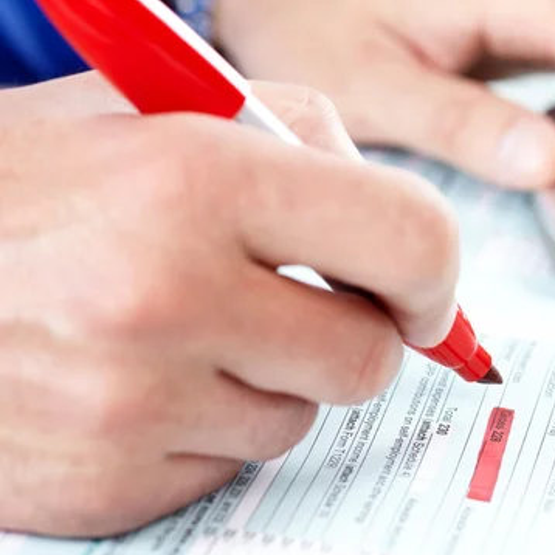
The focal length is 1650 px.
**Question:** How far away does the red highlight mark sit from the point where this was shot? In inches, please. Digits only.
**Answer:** 13.4

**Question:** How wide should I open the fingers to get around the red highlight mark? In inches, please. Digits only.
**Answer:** 0.2

